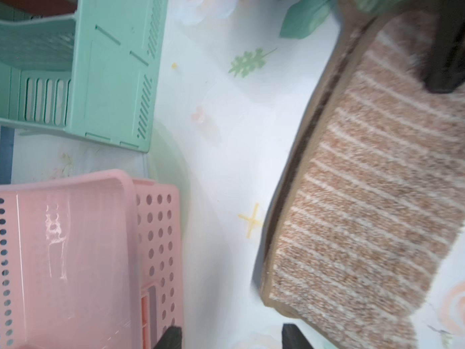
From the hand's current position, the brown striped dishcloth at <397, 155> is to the right.
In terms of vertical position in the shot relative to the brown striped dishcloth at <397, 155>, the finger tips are further down.
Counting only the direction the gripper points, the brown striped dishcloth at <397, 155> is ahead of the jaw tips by 4.0 inches.
